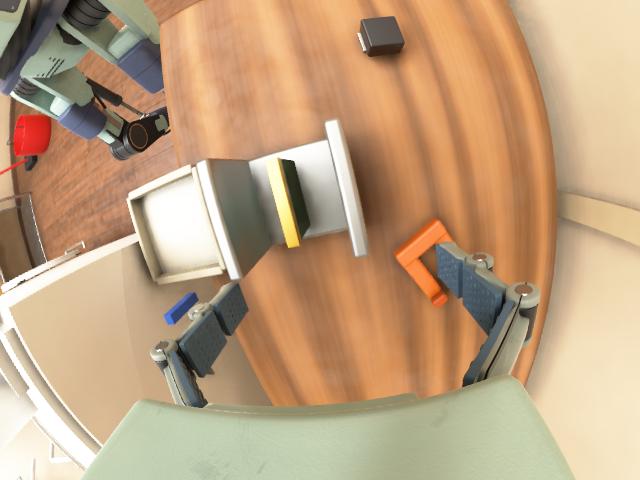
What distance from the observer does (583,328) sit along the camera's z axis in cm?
17.1

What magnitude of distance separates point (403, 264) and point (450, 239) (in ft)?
0.16

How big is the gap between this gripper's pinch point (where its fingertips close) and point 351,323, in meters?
0.10

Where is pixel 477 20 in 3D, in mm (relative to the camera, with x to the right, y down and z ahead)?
(156, -218, 147)

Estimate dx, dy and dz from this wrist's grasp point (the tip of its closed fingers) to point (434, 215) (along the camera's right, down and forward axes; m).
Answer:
(0.091, -0.049, 0.041)

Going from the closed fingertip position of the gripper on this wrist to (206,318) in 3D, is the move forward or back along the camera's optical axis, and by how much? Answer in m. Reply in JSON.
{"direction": "back", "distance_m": 0.039}

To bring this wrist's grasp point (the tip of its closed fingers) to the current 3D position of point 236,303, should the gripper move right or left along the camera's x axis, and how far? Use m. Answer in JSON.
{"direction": "left", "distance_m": 0.069}

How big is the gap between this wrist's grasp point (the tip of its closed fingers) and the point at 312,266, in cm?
6.7

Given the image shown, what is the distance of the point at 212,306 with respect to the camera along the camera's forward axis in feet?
0.47

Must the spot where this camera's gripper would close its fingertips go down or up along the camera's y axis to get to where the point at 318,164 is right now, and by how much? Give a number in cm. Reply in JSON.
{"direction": "up", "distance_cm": 8.9}

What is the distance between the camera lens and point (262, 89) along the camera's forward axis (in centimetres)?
19.1

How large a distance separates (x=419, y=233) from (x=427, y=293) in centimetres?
5.9

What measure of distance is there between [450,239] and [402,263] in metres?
0.05

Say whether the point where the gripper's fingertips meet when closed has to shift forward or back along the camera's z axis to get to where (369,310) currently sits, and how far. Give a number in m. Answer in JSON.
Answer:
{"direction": "forward", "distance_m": 0.072}

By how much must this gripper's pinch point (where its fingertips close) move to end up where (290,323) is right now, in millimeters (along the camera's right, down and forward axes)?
(-42, 59, 85)

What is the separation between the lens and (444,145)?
0.19m

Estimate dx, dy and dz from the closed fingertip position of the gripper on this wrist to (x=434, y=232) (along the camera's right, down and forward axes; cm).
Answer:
(8.5, -3.4, 3.0)

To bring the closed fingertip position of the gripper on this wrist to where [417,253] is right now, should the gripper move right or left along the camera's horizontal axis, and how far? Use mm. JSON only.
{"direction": "right", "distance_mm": 72}

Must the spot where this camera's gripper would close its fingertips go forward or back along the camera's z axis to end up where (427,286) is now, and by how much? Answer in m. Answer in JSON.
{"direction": "forward", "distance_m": 0.047}

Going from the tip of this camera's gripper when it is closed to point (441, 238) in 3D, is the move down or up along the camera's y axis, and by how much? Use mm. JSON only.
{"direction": "up", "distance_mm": 29}
